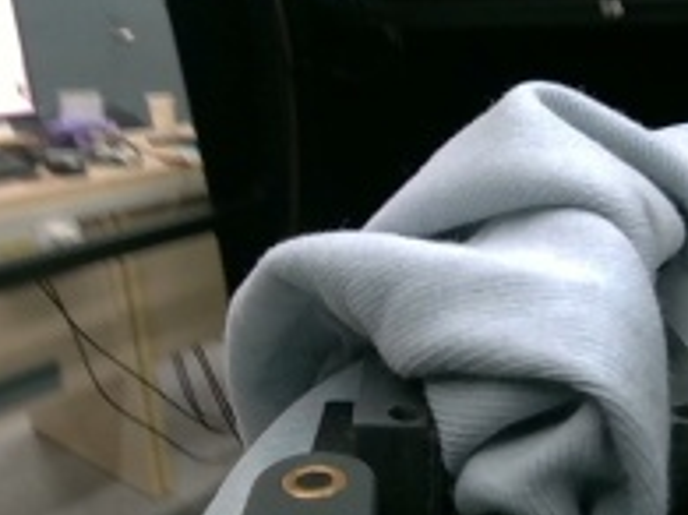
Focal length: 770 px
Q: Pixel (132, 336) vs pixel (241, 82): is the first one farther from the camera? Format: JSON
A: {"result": true}
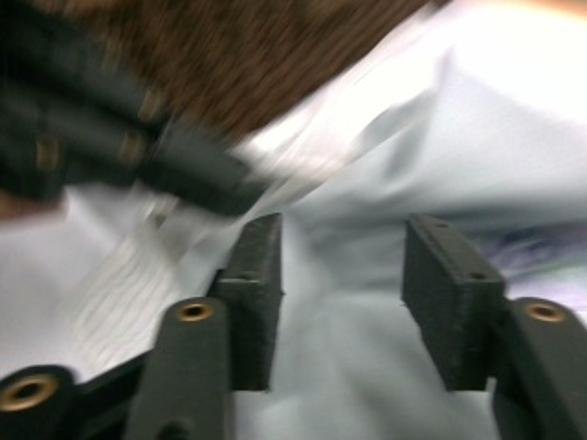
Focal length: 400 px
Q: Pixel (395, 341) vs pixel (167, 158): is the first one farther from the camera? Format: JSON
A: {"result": true}
